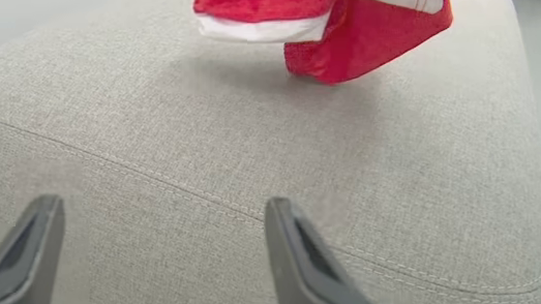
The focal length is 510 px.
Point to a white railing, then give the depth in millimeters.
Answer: no white railing in this image
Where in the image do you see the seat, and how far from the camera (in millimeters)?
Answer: [211, 140], 375 millimeters
